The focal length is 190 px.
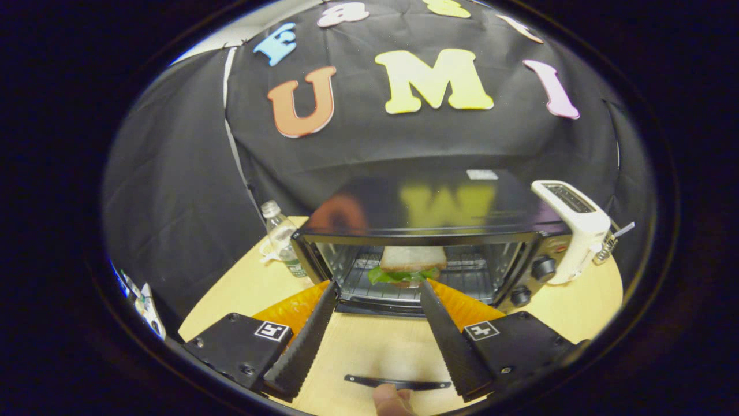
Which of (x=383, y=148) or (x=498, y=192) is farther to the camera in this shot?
(x=383, y=148)

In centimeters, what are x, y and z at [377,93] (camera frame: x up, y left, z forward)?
(43.8, -1.9, 49.0)

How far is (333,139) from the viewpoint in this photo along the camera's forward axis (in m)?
0.607

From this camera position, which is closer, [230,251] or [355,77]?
[355,77]

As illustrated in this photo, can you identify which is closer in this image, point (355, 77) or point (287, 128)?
point (355, 77)

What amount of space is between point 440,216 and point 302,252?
181 millimetres

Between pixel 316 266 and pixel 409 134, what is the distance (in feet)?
1.674

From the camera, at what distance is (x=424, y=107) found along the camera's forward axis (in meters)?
0.485

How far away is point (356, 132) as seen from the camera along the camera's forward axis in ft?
1.887

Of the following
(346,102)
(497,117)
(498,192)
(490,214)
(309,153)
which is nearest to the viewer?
(490,214)

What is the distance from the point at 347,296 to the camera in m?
0.296

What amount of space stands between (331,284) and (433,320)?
3.30 inches

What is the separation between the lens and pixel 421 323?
0.801 feet

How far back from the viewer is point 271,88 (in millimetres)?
529

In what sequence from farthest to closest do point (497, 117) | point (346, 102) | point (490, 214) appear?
1. point (346, 102)
2. point (497, 117)
3. point (490, 214)

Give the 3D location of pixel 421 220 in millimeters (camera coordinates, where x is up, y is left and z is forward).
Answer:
(-11, -58, 211)

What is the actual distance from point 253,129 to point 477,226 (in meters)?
0.909

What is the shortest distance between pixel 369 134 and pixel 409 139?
0.430 feet

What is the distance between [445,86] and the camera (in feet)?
1.398

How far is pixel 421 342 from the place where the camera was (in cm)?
21.0

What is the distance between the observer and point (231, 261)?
0.722 metres

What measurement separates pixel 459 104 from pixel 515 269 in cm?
54.8

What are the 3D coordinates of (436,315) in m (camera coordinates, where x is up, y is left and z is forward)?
(-0.074, -0.041, 0.097)
